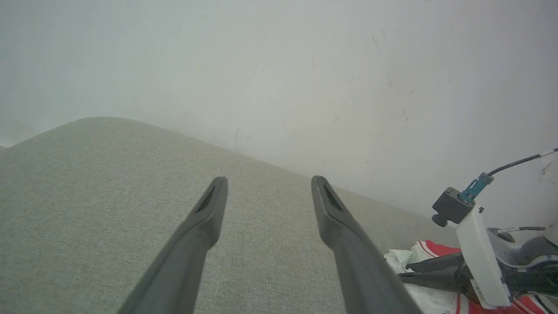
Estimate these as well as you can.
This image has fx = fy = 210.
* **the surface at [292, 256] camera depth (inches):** 10
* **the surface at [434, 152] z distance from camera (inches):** 24
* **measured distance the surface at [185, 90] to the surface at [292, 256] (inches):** 19
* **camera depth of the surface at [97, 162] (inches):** 11
